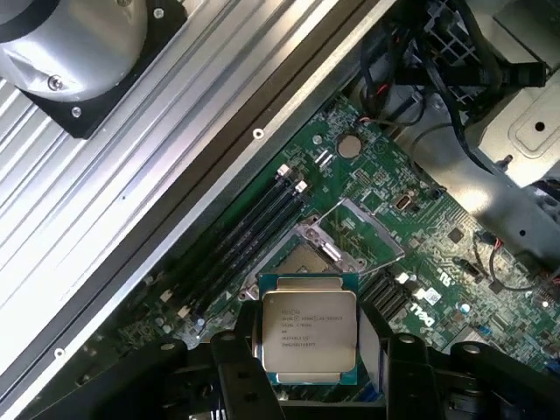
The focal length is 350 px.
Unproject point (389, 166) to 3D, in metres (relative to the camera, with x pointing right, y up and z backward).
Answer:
(0.096, 0.041, -0.299)

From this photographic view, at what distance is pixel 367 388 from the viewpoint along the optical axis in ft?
1.010

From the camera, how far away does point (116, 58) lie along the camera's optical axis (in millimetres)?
294

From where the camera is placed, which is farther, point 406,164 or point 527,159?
point 406,164

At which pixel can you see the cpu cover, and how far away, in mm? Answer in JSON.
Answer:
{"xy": [366, 220], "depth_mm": 301}

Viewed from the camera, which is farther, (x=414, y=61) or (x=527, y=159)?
(x=414, y=61)

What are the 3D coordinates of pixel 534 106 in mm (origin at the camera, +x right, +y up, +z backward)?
(159, 67, -213)

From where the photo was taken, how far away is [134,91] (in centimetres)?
32.4

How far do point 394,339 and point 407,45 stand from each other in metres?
0.265

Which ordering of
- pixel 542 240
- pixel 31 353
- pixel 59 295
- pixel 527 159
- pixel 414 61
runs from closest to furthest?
pixel 31 353
pixel 527 159
pixel 414 61
pixel 542 240
pixel 59 295

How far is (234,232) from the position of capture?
0.996 feet

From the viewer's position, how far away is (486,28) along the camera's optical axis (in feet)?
0.705

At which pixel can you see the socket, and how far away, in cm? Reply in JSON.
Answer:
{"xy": [317, 255], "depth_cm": 29.8}

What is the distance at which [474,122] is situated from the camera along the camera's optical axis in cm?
23.8

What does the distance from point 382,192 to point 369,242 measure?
0.046 meters

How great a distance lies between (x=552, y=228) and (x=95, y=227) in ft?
1.408

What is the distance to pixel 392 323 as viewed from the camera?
1.000 ft

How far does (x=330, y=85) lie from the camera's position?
10.92 inches

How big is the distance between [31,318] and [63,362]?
0.797 ft
